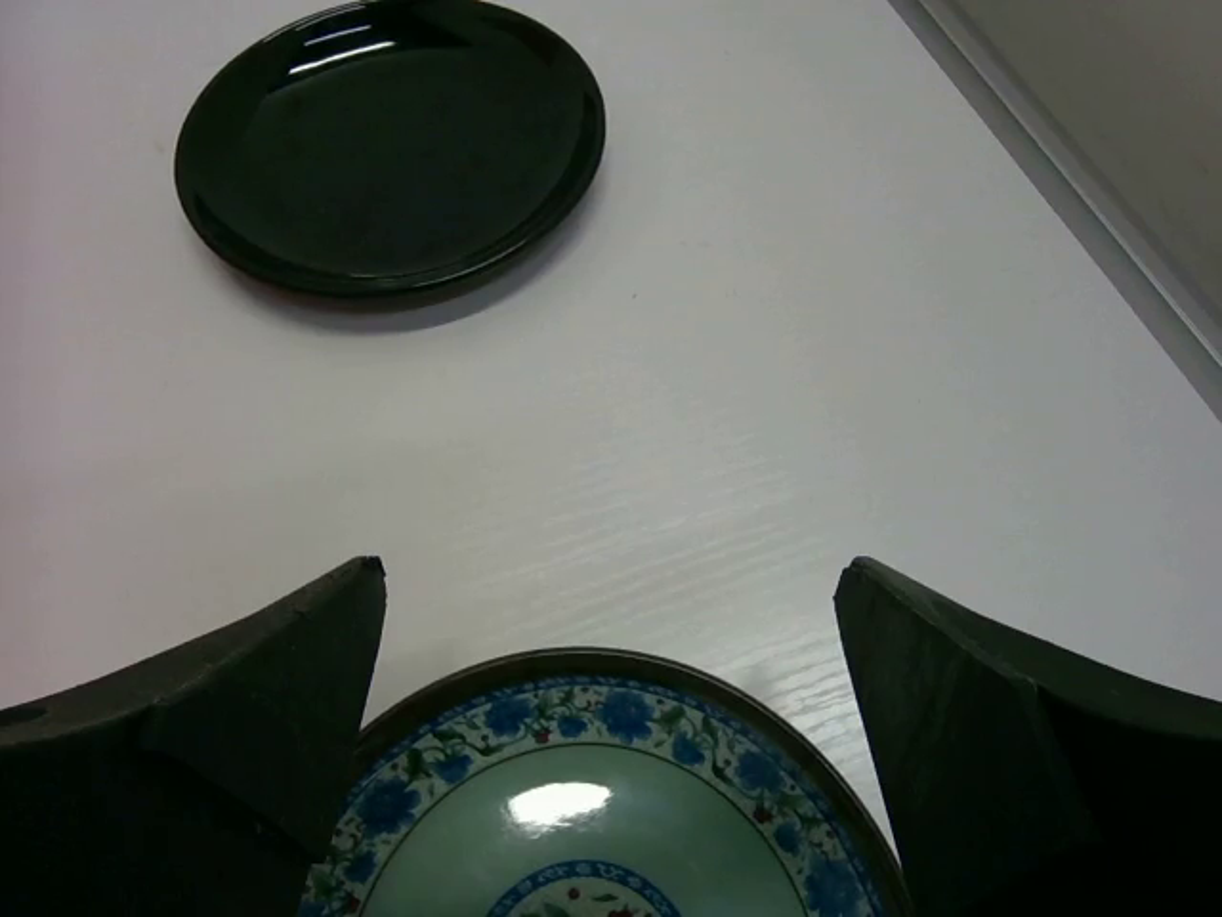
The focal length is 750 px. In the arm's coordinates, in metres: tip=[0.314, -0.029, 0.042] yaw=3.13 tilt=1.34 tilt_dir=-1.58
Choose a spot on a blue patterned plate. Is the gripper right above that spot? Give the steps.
Blue patterned plate: at (558, 782)
Going straight down, the gripper lands at: (621, 646)
Error right in the image ≈ -0.015 m
Error up in the image ≈ -0.033 m
Image right, in the arm's axes = (cos(yaw), sin(yaw)) = (cos(3.13), sin(3.13)) = (-1.000, 0.012)
Image up, in the arm's axes = (-sin(yaw), cos(yaw)) = (-0.012, -1.000)
Move = error right · image right + error up · image up = -0.015 · (-1.000, 0.012) + (-0.033) · (-0.012, -1.000) = (0.015, 0.033) m
Goal = tip + move = (0.314, -0.029) + (0.015, 0.033) = (0.329, 0.004) m
Length of the move = √(0.015² + 0.033²) = 0.036 m
Lined up (within 0.02 m)? 0.036 ≥ 0.02, so no
